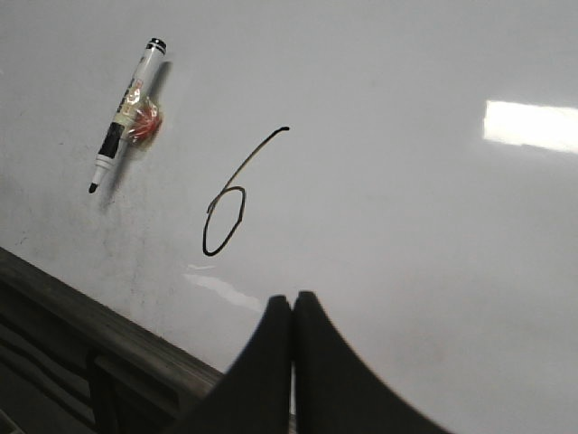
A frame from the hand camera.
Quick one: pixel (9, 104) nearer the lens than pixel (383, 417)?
No

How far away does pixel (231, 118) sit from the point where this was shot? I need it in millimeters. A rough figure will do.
342 millimetres

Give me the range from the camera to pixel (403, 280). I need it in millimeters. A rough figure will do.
245 millimetres

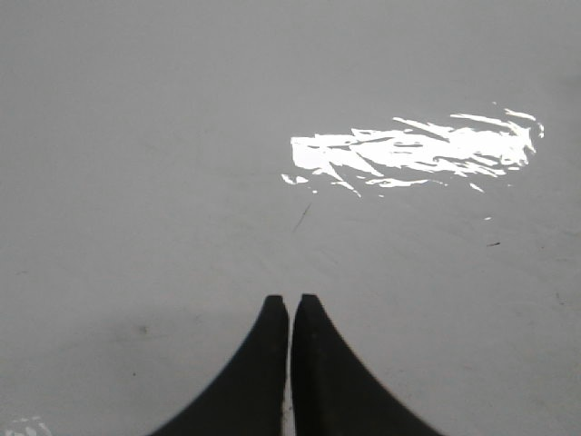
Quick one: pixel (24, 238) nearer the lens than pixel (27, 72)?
Yes

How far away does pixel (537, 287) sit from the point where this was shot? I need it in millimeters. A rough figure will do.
207 millimetres

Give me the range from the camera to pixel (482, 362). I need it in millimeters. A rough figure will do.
193 millimetres

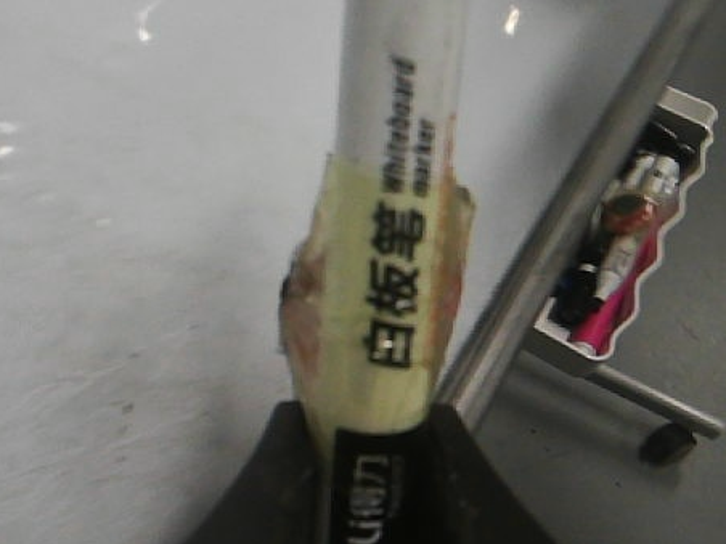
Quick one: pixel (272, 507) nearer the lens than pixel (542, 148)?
Yes

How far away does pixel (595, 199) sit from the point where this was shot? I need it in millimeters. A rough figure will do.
294 millimetres

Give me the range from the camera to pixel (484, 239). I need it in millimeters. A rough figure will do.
255 millimetres

